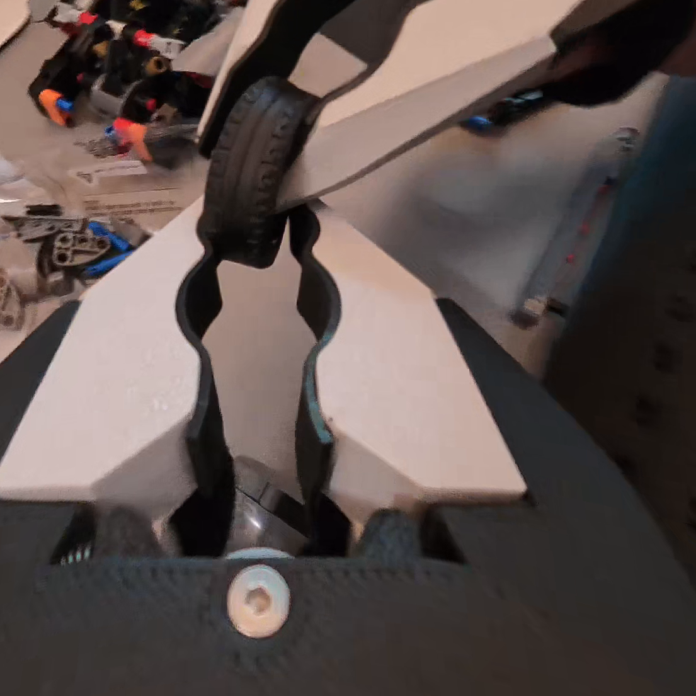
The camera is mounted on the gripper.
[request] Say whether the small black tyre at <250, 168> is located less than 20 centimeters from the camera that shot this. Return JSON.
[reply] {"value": true}
